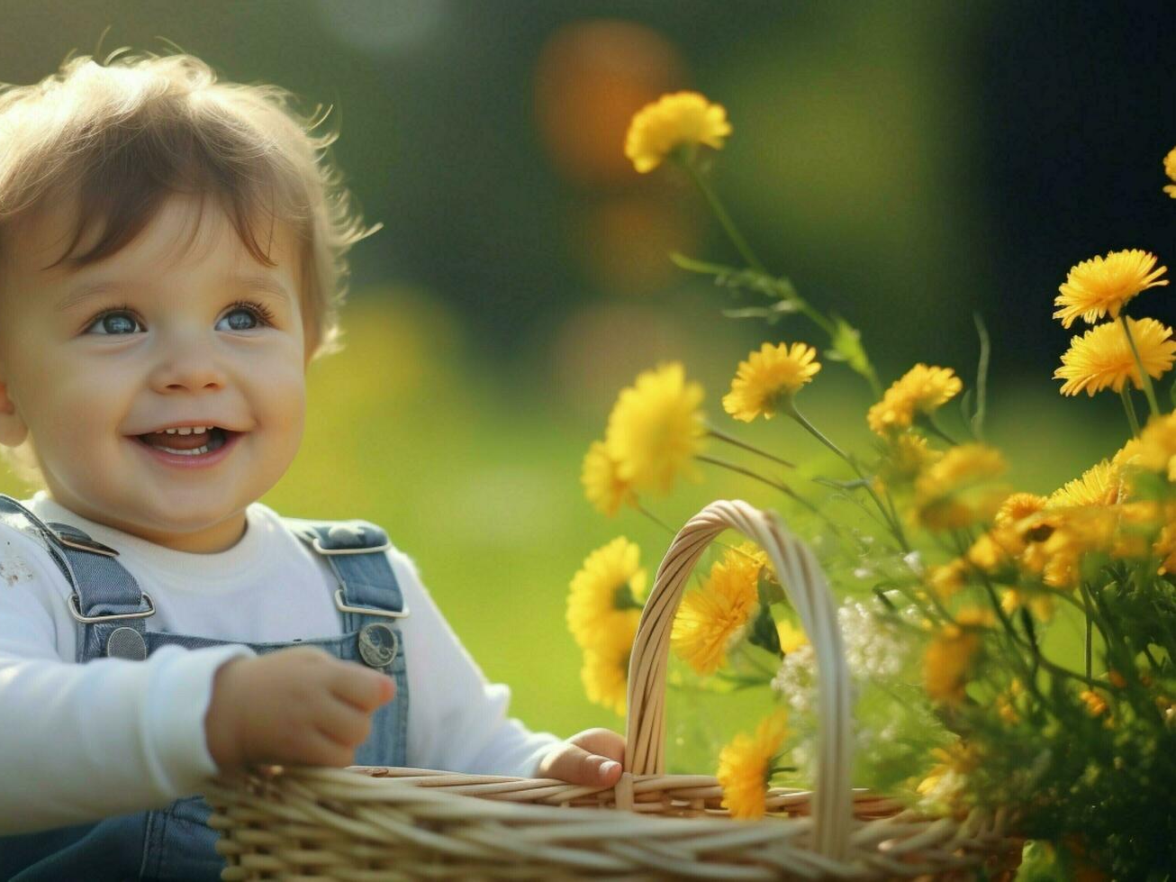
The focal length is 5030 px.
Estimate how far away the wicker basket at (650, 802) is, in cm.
144.9
